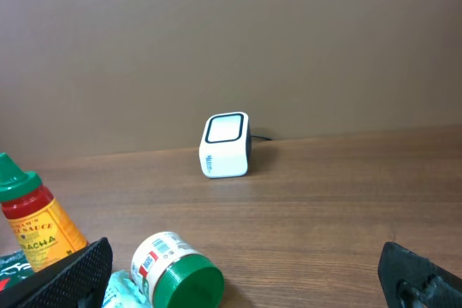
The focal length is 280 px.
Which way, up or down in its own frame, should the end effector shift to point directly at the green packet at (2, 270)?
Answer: down
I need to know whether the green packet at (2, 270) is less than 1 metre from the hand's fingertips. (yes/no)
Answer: yes
